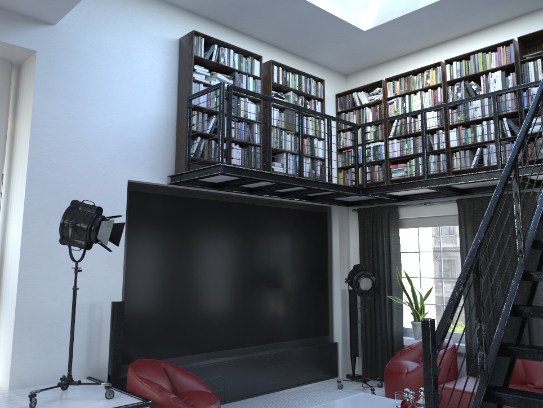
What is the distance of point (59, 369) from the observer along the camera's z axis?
179 inches

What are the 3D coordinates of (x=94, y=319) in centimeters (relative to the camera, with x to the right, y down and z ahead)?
(-168, 109, 479)

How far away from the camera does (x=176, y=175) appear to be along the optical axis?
535cm

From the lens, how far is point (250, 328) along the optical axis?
245 inches

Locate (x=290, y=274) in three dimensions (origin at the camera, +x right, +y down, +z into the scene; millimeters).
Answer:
(255, 949, 6788)

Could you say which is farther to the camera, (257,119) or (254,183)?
(257,119)

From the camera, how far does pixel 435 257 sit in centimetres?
666

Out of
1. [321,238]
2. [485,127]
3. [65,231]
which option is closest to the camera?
[65,231]

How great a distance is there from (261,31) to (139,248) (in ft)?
10.3

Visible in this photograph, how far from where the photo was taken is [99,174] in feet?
16.2

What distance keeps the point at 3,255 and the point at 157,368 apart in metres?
1.80

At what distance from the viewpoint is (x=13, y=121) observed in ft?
16.2

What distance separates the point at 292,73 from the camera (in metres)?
6.75

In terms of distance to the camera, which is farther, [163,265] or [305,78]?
[305,78]

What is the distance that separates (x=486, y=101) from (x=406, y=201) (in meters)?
1.69

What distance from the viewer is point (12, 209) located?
4682 millimetres

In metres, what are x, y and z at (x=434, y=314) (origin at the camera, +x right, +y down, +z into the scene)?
(2.14, 1.45, 6.62)

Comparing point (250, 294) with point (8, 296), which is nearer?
point (8, 296)

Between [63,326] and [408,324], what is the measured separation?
4427 mm

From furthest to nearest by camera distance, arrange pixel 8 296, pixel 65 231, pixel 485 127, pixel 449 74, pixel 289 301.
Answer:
1. pixel 289 301
2. pixel 449 74
3. pixel 485 127
4. pixel 8 296
5. pixel 65 231

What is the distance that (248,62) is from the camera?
6098 mm

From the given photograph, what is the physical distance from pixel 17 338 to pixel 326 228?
435cm

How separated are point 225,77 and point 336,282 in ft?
11.2
